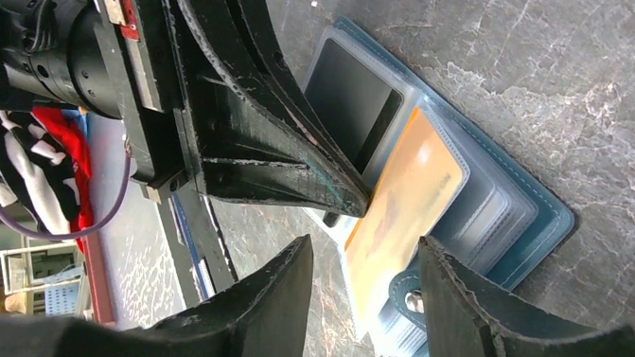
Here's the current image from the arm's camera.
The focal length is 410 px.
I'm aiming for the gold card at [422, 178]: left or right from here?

right

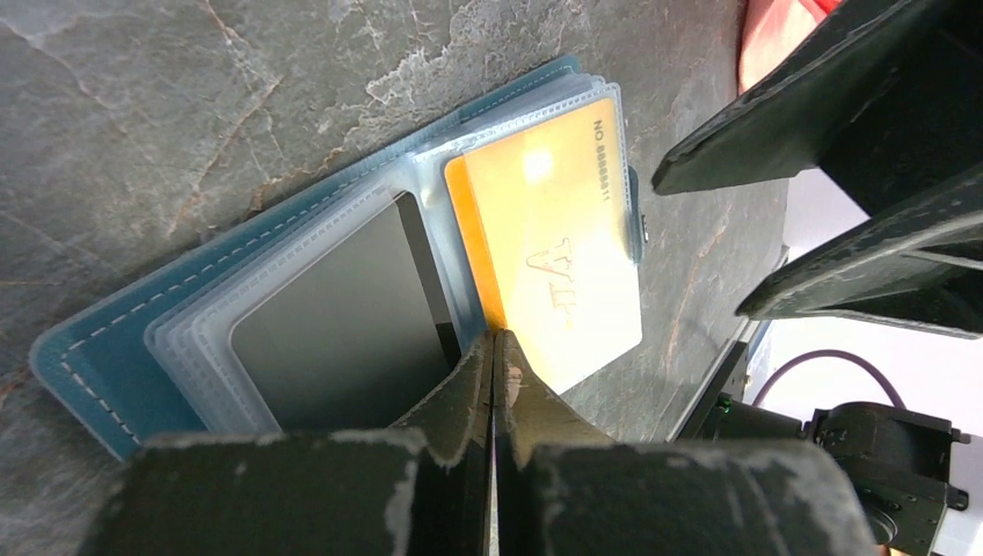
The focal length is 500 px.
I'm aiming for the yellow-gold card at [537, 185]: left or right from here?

right

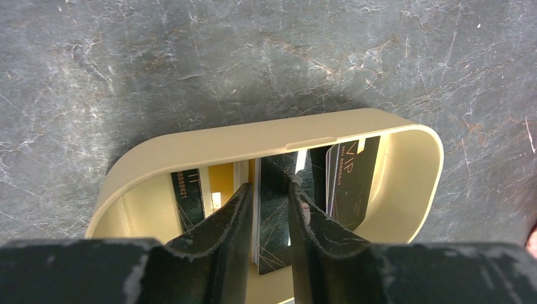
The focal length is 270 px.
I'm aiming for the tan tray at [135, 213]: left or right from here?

left

